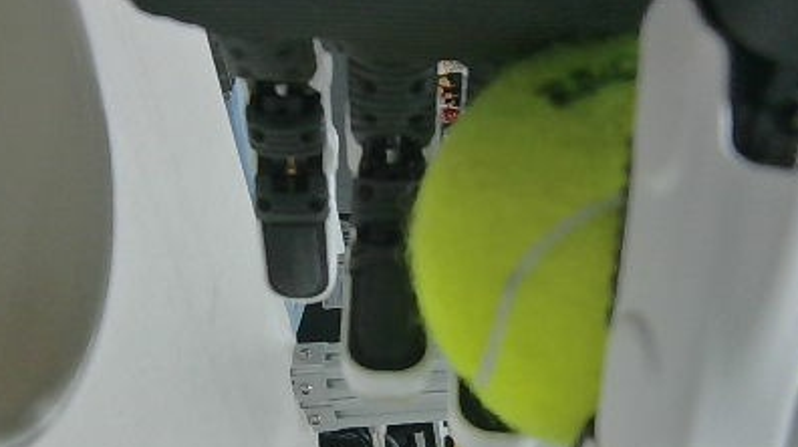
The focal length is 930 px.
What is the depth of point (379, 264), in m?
0.176
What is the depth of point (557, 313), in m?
0.099
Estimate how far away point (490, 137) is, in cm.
9.9
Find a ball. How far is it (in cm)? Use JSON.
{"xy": [545, 268], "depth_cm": 9.7}
